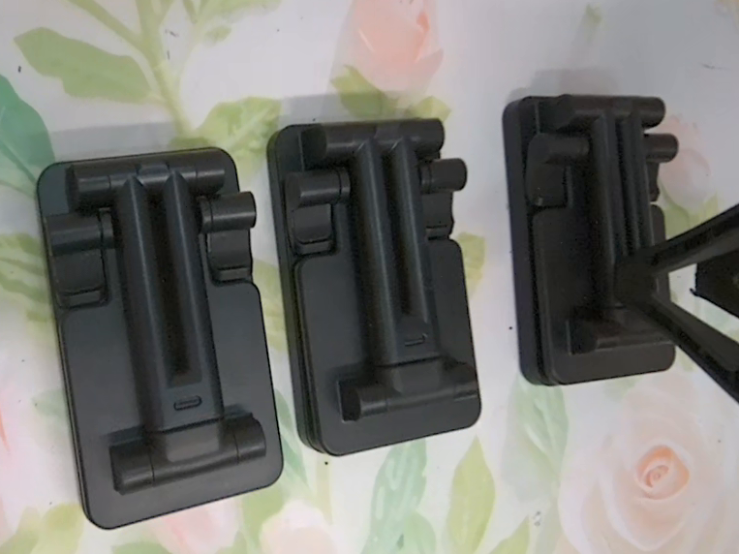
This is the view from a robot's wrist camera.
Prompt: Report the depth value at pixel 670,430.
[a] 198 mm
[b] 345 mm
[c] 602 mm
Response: b

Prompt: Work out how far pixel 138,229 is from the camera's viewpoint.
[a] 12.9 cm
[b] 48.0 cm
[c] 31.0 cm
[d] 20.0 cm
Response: d

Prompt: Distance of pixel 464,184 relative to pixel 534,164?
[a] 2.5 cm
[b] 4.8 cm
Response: b

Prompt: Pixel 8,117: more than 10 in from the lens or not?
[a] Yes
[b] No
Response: b

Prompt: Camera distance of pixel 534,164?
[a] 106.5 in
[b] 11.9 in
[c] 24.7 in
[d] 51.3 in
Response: b

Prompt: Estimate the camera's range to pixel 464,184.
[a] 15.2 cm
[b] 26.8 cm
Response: b

